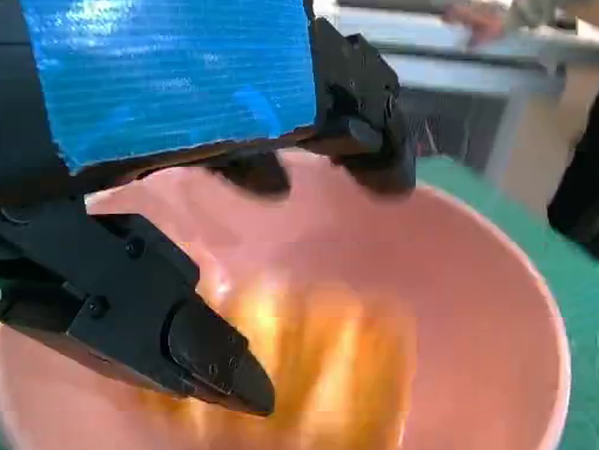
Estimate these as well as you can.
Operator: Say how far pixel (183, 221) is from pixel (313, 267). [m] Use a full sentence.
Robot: A string stretched from pixel (183, 221) to pixel (313, 267) would measure 0.074 meters.
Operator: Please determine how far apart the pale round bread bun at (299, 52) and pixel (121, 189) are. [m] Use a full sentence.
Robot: This photo doesn't show any pale round bread bun.
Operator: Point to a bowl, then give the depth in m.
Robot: (498, 311), 0.190 meters
